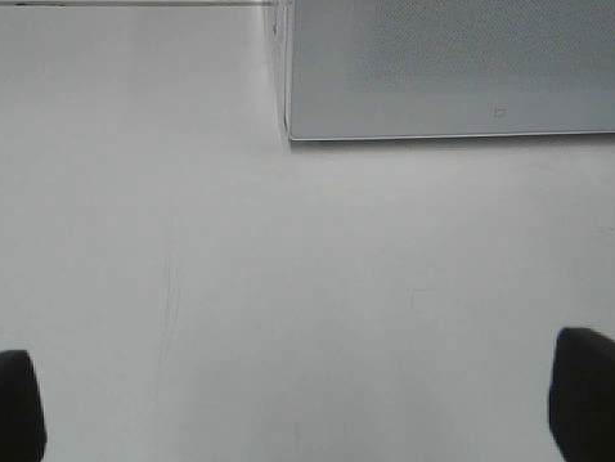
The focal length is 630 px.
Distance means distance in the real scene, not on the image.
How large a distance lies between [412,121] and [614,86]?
15.9 cm

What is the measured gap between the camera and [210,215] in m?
0.485

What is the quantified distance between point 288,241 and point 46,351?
179mm

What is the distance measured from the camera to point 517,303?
0.434 m

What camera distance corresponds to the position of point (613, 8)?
0.457 m

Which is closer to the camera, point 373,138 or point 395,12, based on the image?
point 395,12

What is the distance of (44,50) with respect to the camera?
2.072 ft

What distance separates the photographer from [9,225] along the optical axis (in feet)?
1.562

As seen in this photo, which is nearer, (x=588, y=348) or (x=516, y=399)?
(x=588, y=348)

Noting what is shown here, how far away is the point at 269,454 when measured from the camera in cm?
36.2

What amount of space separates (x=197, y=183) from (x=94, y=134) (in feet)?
0.367

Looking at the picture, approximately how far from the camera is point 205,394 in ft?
1.267

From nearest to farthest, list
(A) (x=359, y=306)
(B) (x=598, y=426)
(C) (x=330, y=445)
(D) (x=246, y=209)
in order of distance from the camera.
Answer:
1. (B) (x=598, y=426)
2. (C) (x=330, y=445)
3. (A) (x=359, y=306)
4. (D) (x=246, y=209)

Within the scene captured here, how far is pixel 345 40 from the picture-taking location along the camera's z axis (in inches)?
17.79

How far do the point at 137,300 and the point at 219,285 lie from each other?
56mm

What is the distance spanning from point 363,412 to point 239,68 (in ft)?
1.205

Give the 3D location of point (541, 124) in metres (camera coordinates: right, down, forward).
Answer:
(0.194, -0.089, 0.532)

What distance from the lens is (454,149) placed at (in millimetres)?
538

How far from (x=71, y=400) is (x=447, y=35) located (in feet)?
1.149

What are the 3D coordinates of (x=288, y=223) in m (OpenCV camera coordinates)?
(-0.014, -0.006, 0.481)

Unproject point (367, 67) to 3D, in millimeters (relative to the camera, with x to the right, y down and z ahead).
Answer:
(45, -122, 476)

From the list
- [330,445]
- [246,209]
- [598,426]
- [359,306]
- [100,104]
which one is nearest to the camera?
[598,426]

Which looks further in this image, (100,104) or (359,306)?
(100,104)
